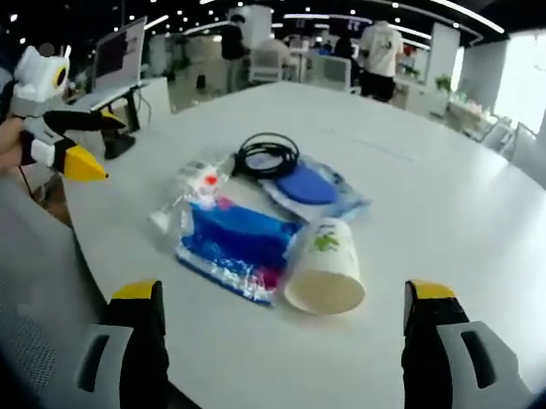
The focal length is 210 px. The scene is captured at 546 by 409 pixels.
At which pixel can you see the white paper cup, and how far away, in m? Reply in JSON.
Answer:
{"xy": [324, 265], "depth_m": 0.154}

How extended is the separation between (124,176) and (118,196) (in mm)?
66

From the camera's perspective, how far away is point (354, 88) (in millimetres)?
2042

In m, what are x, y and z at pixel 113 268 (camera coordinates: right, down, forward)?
(-0.205, 0.086, 0.203)

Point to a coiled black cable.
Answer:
(267,154)

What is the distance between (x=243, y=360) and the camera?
0.485 ft

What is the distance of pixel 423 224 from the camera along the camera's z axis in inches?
10.54

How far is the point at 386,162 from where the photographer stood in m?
0.403

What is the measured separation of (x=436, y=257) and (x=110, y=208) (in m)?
0.513

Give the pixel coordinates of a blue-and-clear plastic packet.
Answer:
(231, 241)

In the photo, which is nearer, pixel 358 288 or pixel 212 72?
pixel 358 288

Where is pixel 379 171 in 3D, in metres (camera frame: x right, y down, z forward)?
(0.209, -0.063, 0.374)

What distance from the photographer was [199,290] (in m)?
0.200

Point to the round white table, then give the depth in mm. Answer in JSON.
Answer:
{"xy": [437, 206], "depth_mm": 299}

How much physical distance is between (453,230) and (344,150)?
28.6 centimetres

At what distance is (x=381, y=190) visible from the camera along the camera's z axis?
0.329m

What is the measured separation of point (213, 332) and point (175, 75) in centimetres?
554.1

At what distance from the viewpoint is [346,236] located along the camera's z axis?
0.632 ft

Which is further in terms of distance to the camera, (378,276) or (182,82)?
(182,82)

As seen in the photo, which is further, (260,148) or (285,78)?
(285,78)

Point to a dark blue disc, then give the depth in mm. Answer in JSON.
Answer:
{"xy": [308, 186], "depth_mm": 314}

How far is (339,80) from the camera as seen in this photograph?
6.648 feet
